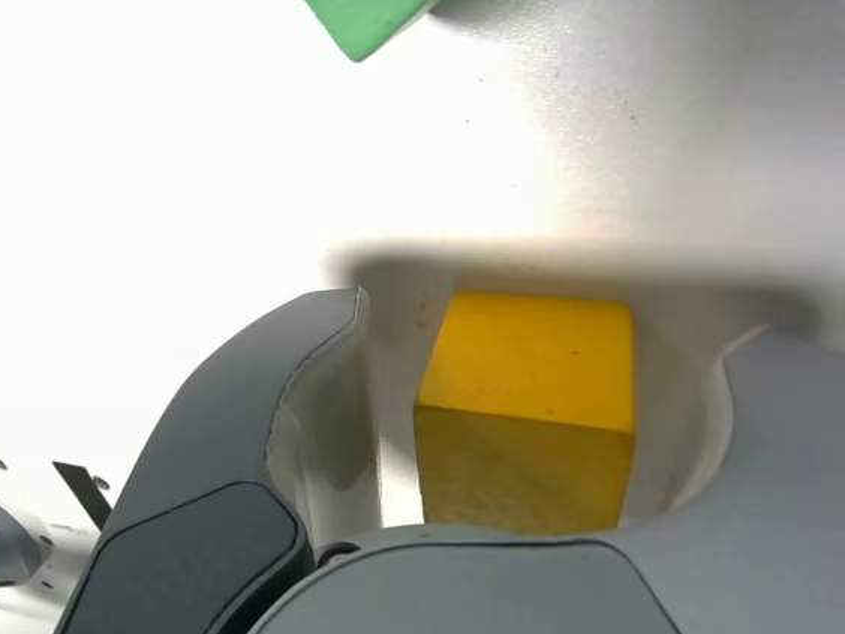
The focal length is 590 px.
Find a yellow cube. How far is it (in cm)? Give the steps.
Position in the image: (526, 393)
Edges: (415, 413), (633, 413)
Apparent size = 633 - 415 = 218 px
Real size: about 3.9 cm
Depth = focal length * real size / apparent size = 590 * 3.9 / 218 = 10.6 cm
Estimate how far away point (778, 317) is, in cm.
12.0
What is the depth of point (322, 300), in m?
0.113
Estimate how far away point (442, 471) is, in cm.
11.9
